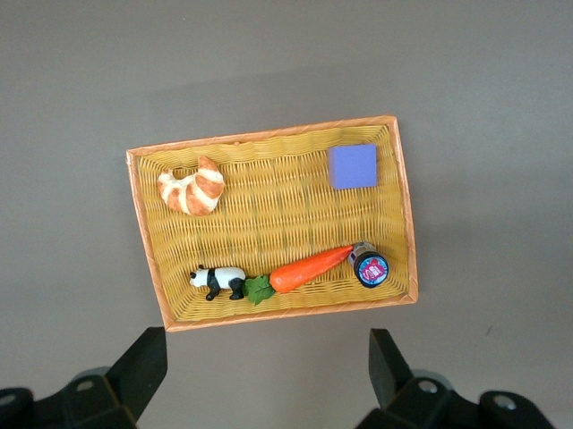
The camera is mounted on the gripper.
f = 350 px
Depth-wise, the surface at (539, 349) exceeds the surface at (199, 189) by 9.2 cm.
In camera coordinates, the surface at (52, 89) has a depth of 54.6 cm.
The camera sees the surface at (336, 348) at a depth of 60.7 cm.
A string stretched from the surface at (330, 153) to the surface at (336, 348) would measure 33.8 cm.
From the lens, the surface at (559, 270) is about 58.9 cm away.
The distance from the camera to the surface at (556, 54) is 54.0 cm.
